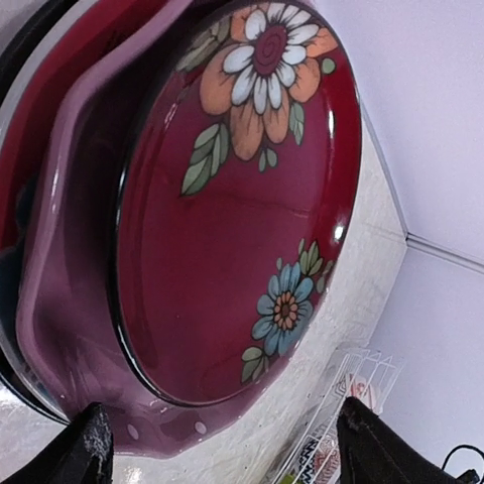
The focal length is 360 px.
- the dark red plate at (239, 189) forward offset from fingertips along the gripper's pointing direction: 5.9 centimeters
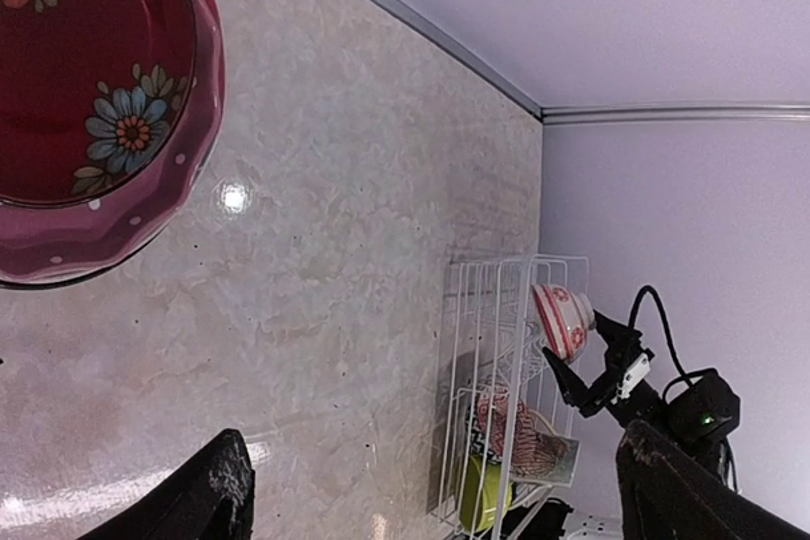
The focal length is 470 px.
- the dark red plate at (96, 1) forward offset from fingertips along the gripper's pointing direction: 14.5 centimeters
